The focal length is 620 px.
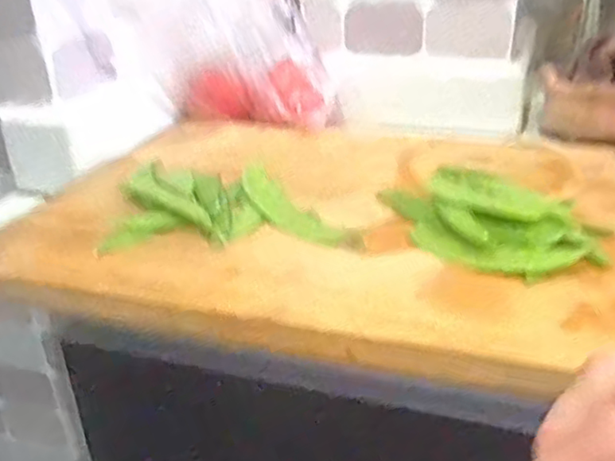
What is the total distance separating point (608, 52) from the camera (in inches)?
19.38

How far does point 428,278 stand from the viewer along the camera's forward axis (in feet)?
1.02

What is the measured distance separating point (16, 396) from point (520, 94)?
0.55 metres

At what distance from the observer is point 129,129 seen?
1.677 ft

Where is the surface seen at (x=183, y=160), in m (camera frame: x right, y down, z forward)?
(-0.092, -0.052, 0.464)

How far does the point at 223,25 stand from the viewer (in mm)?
495

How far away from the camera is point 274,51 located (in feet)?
1.69

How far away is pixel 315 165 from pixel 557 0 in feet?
1.44

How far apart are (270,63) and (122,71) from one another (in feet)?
0.39

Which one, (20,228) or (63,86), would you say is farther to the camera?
(63,86)

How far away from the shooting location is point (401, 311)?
28.8 centimetres

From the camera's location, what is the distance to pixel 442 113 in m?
0.56

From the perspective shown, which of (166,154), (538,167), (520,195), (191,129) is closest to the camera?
(520,195)

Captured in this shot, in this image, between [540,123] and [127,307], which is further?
[540,123]

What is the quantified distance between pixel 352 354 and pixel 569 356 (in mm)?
90

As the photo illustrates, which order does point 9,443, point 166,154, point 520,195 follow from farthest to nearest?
point 9,443 > point 166,154 > point 520,195

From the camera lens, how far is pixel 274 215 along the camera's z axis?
373 millimetres

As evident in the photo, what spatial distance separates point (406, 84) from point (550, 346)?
14.07 inches

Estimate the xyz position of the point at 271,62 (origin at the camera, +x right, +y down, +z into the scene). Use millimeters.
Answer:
(-29, -139, 514)

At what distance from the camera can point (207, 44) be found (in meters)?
0.51

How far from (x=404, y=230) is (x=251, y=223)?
89 millimetres

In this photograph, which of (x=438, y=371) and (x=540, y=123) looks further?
(x=540, y=123)

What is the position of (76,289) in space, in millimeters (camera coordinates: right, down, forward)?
(-116, 30, 314)
